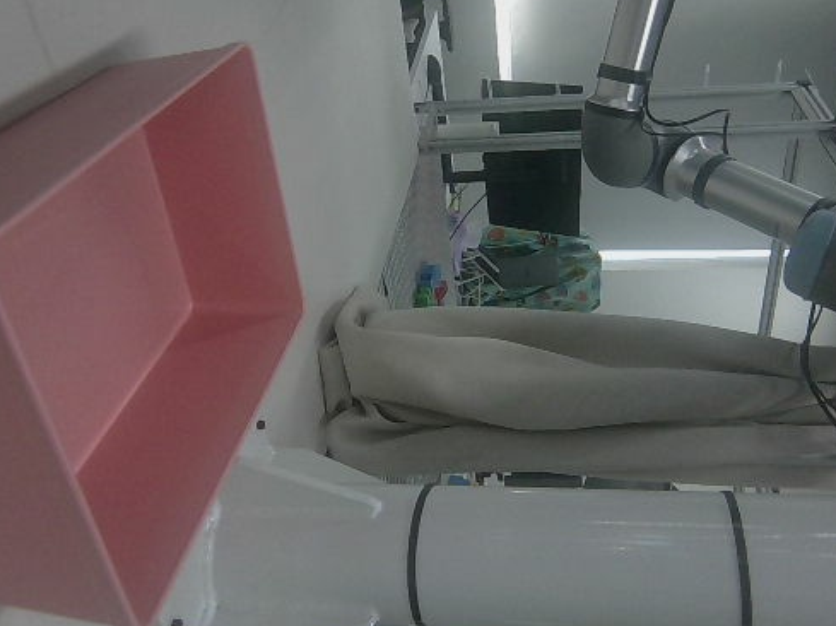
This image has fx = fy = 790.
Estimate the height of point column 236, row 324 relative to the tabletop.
48 millimeters

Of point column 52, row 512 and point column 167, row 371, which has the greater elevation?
point column 52, row 512

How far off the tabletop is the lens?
321 millimeters

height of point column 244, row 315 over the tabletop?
51 millimeters

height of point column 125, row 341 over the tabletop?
0 millimeters

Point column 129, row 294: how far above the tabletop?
0 millimeters

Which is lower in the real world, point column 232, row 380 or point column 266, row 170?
point column 232, row 380

